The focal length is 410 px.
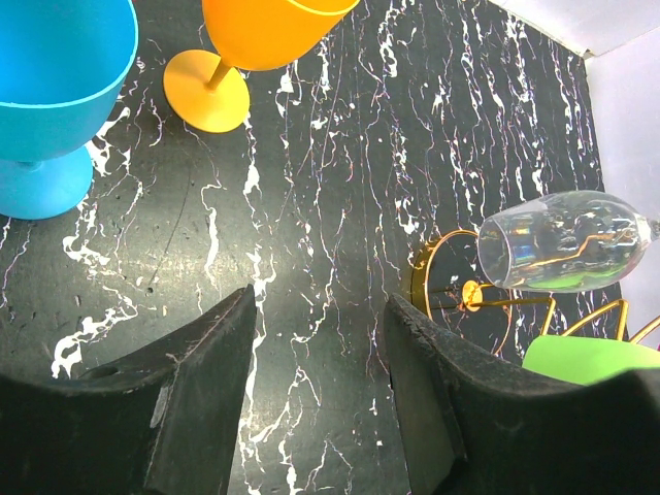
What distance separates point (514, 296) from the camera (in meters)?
0.54

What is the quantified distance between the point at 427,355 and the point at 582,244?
8.64 inches

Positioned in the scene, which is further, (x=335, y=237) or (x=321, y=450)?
(x=335, y=237)

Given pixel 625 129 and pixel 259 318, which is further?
pixel 625 129

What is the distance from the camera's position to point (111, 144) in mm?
298

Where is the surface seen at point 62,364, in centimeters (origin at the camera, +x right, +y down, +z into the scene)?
(-17.0, 7.5, 26.1)

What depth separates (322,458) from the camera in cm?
35.2

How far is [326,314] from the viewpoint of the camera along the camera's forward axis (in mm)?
378

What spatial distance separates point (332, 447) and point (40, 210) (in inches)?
11.68

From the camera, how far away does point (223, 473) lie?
0.11 metres

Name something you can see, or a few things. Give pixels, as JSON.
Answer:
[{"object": "clear glass", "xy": [562, 242]}]

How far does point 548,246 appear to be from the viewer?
26.6cm

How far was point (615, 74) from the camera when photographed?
80.3 cm

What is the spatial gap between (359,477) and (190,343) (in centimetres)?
34.0

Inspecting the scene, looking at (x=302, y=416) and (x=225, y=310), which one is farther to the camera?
(x=302, y=416)

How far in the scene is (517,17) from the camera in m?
0.68

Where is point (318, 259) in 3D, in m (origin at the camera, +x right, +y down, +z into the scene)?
(-0.004, 0.009, 0.382)

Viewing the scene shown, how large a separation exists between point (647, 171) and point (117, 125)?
87.2 cm
